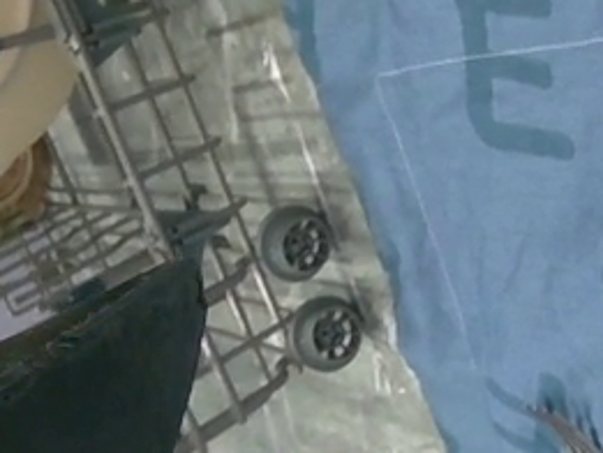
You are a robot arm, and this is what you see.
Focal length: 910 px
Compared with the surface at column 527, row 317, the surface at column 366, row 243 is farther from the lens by 89mm.
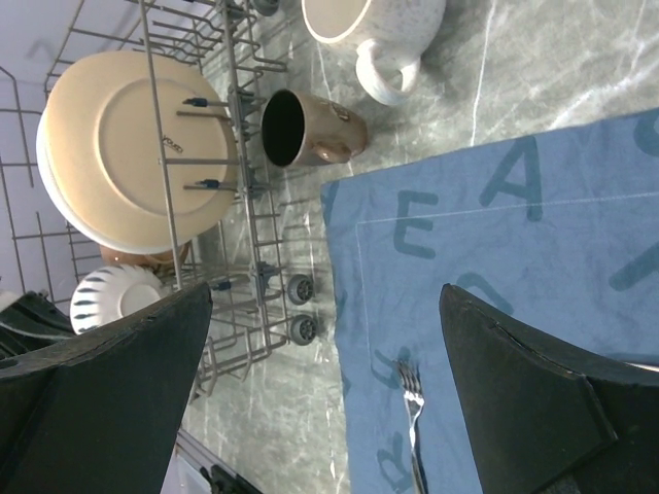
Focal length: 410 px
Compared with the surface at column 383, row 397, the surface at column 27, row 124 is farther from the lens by 323mm.
